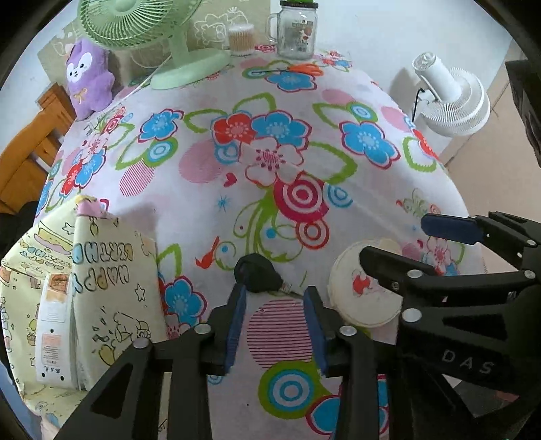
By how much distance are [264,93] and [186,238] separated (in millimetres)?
236

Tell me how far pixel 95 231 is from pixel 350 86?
0.395 m

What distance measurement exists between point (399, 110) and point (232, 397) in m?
0.440

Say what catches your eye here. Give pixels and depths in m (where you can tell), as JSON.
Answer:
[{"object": "black-headed key", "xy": [258, 274], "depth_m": 0.160}, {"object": "white remote", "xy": [52, 328]}, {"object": "white fan", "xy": [449, 98]}, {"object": "green fan", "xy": [180, 53]}]

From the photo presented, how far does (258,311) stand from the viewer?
0.511 feet

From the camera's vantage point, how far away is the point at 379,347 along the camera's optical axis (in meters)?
0.063

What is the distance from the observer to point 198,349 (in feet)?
0.203

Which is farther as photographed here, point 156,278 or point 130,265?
point 156,278

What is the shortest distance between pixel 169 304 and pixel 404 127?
37.5cm

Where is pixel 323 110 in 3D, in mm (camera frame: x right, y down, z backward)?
(69, -172, -240)

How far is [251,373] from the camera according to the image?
138 millimetres

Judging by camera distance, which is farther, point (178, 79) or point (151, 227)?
point (178, 79)

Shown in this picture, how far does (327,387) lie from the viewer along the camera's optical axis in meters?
0.133

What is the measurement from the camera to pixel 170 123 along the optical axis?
9.27 inches

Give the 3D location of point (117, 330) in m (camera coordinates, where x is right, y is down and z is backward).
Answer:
(-0.086, 0.052, -0.082)

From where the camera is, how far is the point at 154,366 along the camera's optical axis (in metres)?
0.056

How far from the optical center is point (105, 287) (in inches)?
3.38

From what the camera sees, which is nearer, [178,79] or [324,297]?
[324,297]
